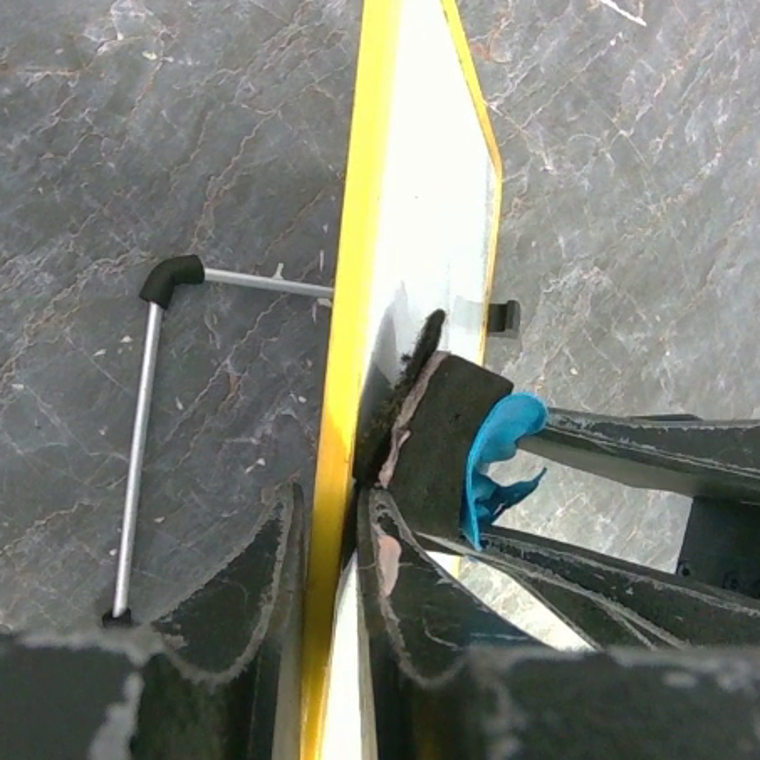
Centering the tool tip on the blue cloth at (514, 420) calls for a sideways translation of 36 millimetres right.
